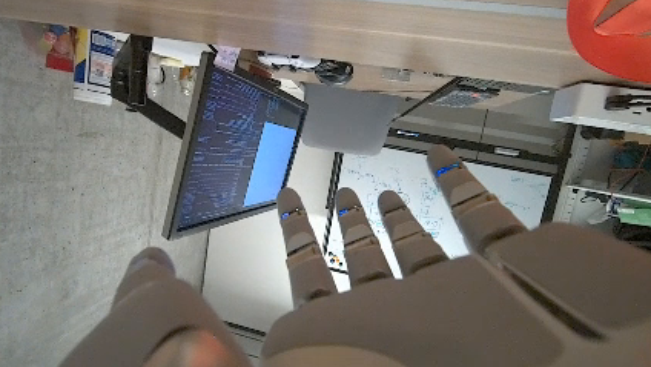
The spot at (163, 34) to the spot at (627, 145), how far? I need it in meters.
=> The distance is about 2.28 m.
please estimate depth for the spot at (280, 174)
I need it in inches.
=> The camera is 47 in from the spot at (280, 174).
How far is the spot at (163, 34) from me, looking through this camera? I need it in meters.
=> It's roughly 0.59 m from the lens.
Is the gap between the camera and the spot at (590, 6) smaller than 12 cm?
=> No.
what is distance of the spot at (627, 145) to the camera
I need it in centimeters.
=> Maybe 194 cm.
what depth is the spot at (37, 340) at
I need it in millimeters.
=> Somewhere near 1128 mm.
